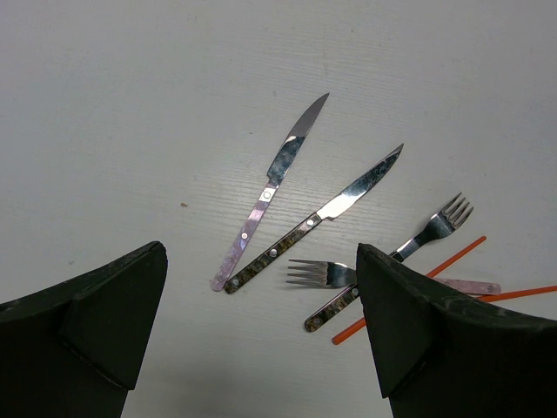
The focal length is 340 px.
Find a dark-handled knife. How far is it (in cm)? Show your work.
Pixel: (351, 195)
Endpoints: (226, 291), (397, 158)
Span in the image = sqrt((397 - 226)^2 + (291 - 158)^2) = 217 px
Physical span ≈ 22.0 cm
Distance from the camera = focal length * physical span / span in the image = 340 * 22.0 / 217 = 34.5 cm
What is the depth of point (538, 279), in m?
0.34
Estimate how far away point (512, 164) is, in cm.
36.1
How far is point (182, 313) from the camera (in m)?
0.32
